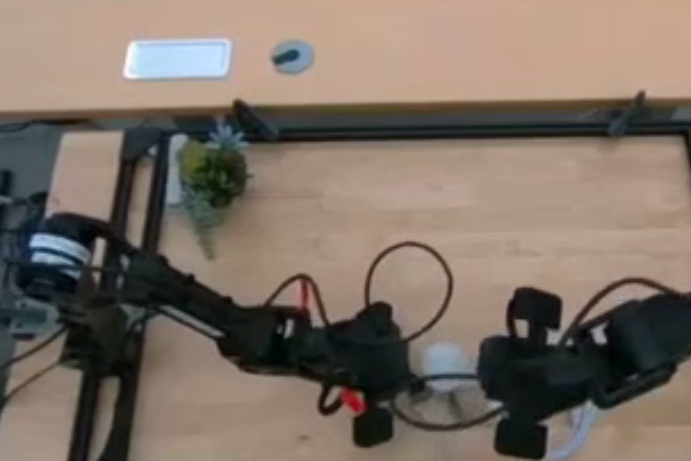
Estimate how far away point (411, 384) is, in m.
0.981
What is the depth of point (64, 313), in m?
0.802
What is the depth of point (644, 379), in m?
0.663
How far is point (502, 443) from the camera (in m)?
0.775
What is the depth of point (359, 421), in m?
0.923
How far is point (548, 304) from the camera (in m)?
0.829
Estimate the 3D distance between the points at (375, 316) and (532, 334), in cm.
23.9
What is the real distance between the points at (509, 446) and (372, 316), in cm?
28.4
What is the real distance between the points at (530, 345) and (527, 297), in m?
0.069
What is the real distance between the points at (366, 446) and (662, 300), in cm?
43.9
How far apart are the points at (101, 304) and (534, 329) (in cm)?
45.7
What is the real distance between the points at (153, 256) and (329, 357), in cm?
22.4
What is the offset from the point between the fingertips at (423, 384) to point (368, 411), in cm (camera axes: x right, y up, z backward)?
-6.9, -1.6, 9.3
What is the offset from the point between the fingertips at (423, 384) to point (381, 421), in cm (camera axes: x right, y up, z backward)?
-5.1, -2.3, 10.7
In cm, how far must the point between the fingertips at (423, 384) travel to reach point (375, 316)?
12.2
